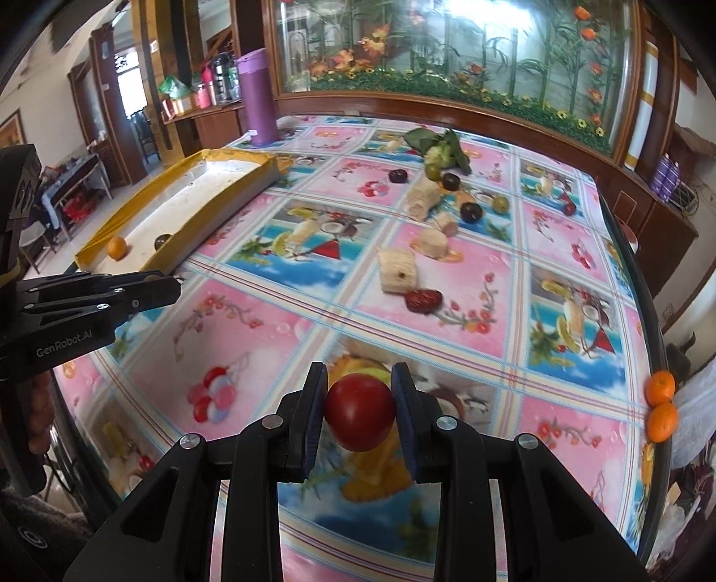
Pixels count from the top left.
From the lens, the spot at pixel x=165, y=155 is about 1721 mm away.
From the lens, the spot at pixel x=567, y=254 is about 258 mm away.
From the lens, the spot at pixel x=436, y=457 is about 66 mm away.
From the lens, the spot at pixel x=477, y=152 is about 416 mm away.
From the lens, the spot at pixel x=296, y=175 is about 376 mm away.
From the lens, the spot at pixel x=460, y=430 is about 70 mm away.
